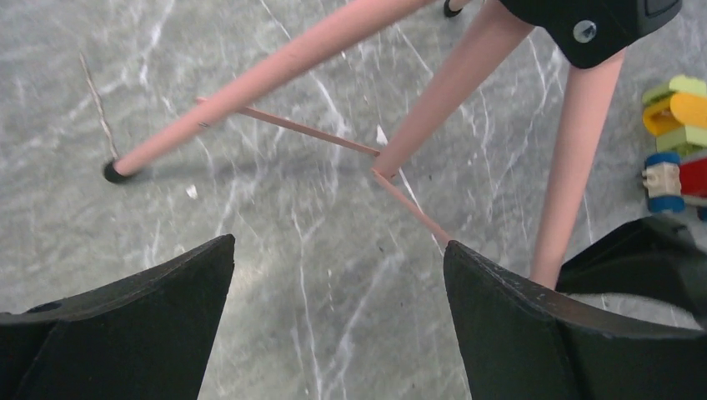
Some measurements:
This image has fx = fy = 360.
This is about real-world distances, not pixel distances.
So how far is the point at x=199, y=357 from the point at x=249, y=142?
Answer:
23.5 cm
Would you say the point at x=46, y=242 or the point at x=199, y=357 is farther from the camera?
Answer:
the point at x=46, y=242
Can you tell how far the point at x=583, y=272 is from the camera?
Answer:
18.7 cm
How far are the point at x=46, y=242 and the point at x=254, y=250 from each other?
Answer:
15.9 cm
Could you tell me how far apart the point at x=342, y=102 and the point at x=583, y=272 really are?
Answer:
24.5 cm
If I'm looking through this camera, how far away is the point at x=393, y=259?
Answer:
32.2 cm
